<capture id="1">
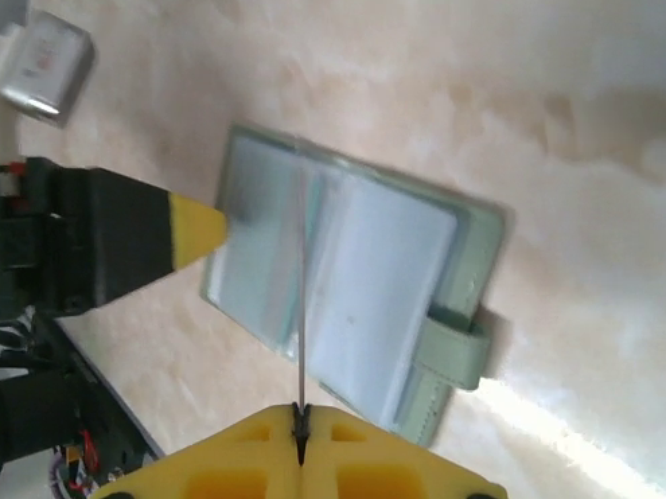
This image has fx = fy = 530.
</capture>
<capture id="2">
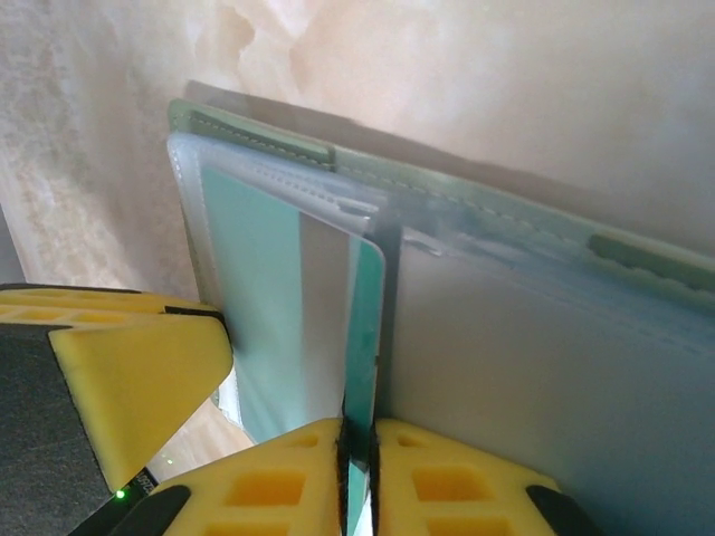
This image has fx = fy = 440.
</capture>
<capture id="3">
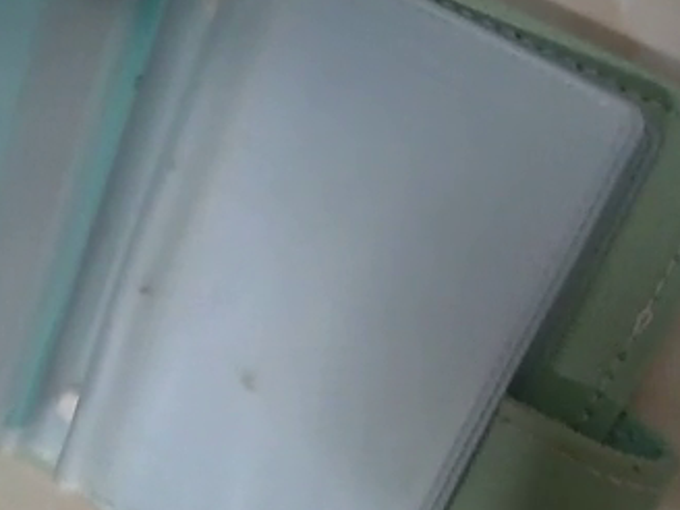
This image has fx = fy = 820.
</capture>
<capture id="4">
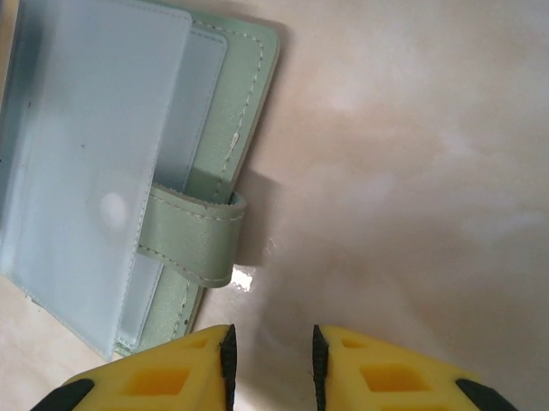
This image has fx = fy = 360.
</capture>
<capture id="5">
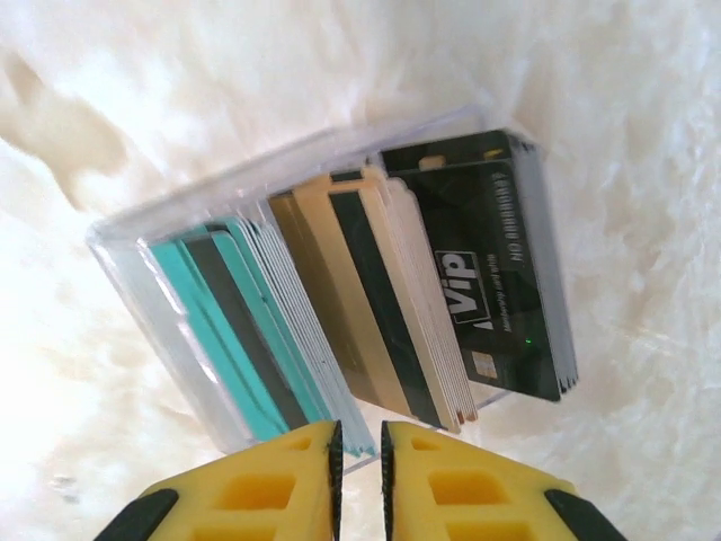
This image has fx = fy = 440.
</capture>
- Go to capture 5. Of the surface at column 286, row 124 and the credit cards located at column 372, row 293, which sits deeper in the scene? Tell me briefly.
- The surface at column 286, row 124, by depth.
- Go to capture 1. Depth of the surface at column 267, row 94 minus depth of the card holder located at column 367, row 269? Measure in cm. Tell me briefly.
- The gap is 3.8 cm.
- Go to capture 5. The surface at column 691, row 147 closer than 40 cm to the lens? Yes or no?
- Yes
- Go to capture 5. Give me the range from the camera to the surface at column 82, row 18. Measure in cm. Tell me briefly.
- 13.3 cm, roughly.
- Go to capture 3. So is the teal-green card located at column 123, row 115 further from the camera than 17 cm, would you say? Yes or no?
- No
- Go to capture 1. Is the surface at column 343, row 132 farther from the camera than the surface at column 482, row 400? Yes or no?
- Yes
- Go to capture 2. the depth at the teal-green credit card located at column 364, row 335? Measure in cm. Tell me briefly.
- That's 8.2 cm.
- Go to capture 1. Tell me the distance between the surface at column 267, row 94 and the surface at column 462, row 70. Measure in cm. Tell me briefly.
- About 10.9 cm, straight-line.
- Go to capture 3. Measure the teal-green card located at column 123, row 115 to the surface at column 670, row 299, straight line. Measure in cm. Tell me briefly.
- approx 8.5 cm
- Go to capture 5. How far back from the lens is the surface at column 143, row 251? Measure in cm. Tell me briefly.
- Close to 11.5 cm.
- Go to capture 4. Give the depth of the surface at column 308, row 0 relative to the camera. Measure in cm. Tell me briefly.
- 8.7 cm, roughly.
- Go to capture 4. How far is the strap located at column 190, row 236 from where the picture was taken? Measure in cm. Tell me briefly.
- That's 8.7 cm.
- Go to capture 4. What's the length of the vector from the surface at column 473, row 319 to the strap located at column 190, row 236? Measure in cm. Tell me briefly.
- I'd say 6.9 cm.
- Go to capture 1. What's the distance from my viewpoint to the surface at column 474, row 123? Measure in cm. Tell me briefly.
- Somewhere near 19.9 cm.
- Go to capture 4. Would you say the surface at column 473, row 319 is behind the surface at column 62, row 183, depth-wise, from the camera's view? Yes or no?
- No
